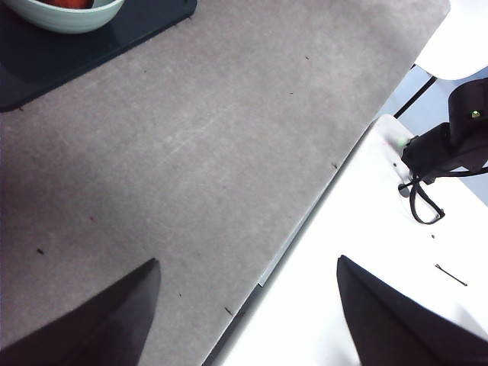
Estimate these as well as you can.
how far forward along the approach axis is the bowl near (58, 19) relative to the finger tips
Reply in plain English.
Answer:
About 216 mm along the axis.
How far to the left or right of where the gripper is pointing is the bowl near (58, 19)? Reply in plain English.
Answer:
Around 162 mm to the left.
up or down, gripper frame, gripper line to the bowl near (58, 19), how far
Reply in plain English.
Answer:
98 mm up relative to the gripper axis.
